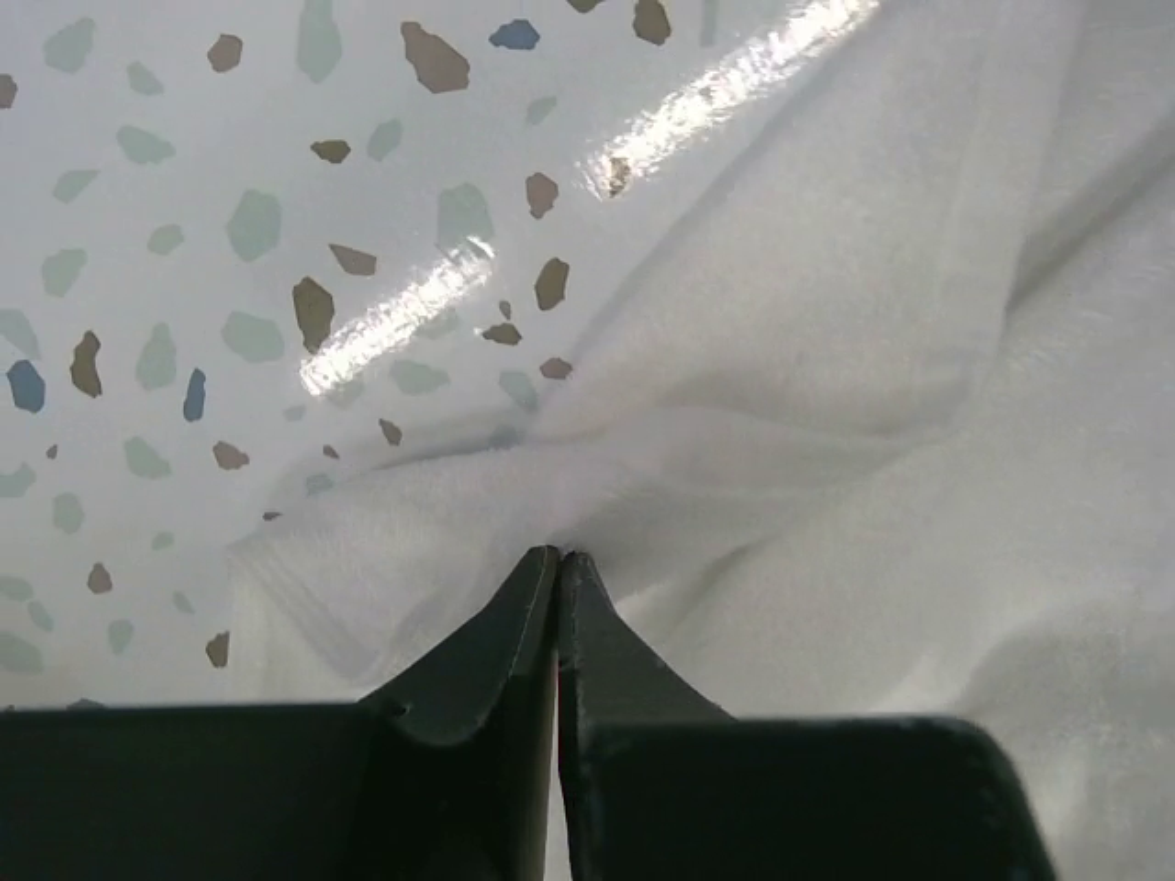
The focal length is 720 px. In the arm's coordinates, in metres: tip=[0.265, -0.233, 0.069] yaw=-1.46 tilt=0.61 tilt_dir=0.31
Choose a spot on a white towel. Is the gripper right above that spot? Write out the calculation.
White towel: at (854, 496)
Going straight down, the gripper lands at: (589, 496)
Error right in the image ≈ 0.071 m
Error up in the image ≈ 0.000 m
Image right, in the arm's axes = (cos(yaw), sin(yaw)) = (cos(-1.46), sin(-1.46)) = (0.111, -0.994)
Image up, in the arm's axes = (-sin(yaw), cos(yaw)) = (0.994, 0.111)
Move = error right * image right + error up * image up = 0.071 * (0.111, -0.994) + 0.000 * (0.994, 0.111) = (0.008, -0.071) m
Goal = tip + move = (0.265, -0.233) + (0.008, -0.071) = (0.273, -0.304) m
Length of the move = sqrt(0.008^2 + (-0.071)^2) = 0.071 m
Lined up (within 0.02 m)? 0.071 >= 0.02, so no
